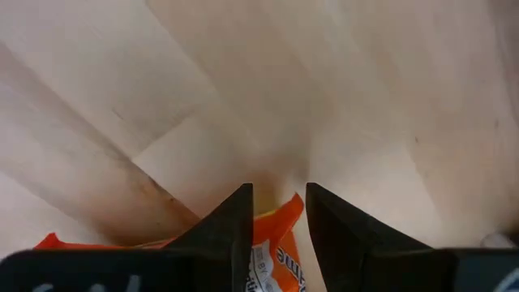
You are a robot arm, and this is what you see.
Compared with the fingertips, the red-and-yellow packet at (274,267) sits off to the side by 0.2 inches left.
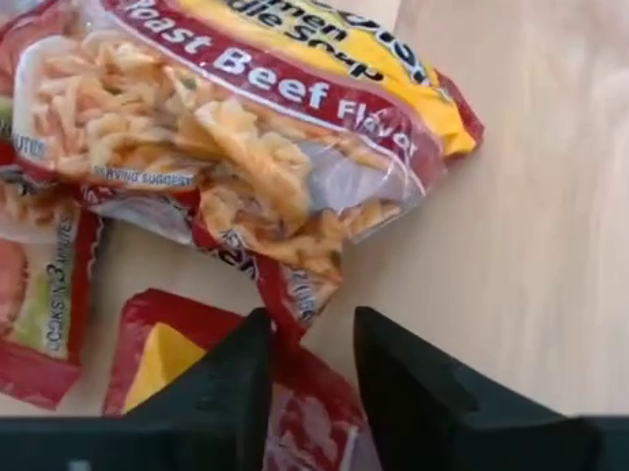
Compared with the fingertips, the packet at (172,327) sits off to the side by 1.3 inches left.
